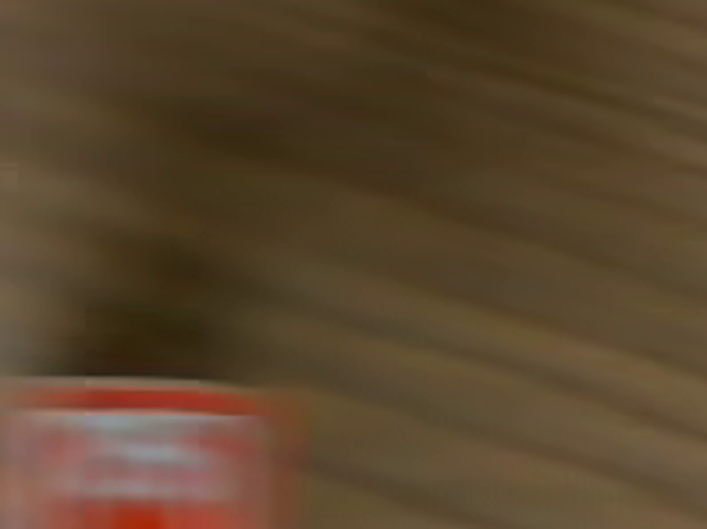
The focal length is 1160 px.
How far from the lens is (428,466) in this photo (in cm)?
19.2

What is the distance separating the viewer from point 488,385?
0.196 m

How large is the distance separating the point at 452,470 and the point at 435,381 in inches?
0.60

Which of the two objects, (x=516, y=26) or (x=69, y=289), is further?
(x=516, y=26)

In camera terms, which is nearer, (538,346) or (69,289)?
(69,289)

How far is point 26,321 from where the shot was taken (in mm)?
177

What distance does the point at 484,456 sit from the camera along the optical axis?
0.195 metres

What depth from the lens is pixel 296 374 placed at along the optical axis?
0.615ft

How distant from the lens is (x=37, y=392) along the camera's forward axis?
0.578 feet

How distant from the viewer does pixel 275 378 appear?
186 mm

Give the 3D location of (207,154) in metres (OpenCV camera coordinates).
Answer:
(-0.024, -0.017, 0.186)

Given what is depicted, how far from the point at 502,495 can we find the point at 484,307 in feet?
0.104

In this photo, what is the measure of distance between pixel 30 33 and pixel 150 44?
0.062ft

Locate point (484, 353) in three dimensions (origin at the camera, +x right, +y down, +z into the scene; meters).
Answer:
(0.021, 0.015, 0.196)

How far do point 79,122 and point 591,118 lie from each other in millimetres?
86

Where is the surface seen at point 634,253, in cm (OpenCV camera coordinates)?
(4.7, -0.1, 20.4)

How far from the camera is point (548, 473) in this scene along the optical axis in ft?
0.649

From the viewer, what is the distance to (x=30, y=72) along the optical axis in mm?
179
